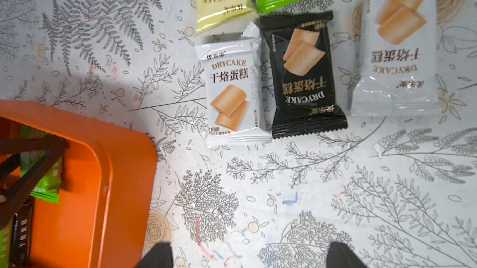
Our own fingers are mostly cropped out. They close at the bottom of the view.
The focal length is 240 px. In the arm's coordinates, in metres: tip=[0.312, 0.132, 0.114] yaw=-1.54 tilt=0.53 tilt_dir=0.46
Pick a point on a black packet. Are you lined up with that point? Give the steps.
Black packet: pixel (22, 238)
Where the gripper would land: (279, 190)
Error right in the picture: about -0.264 m
Error up in the picture: about -0.063 m
Picture right, in the arm's axes = (cos(yaw), sin(yaw)) = (cos(-1.54), sin(-1.54)) = (0.031, -1.000)
Picture up, in the arm's axes = (-sin(yaw), cos(yaw)) = (1.000, 0.031)
Move = error right * picture right + error up * picture up = -0.264 * (0.031, -1.000) + (-0.063) * (1.000, 0.031) = (-0.071, 0.262) m
Target = tip + move = (0.312, 0.132) + (-0.071, 0.262) = (0.241, 0.394) m
Distance to move = sqrt((-0.071)^2 + 0.262^2) = 0.271 m
Lined up (within 0.02 m)? 0.271 >= 0.02, so no
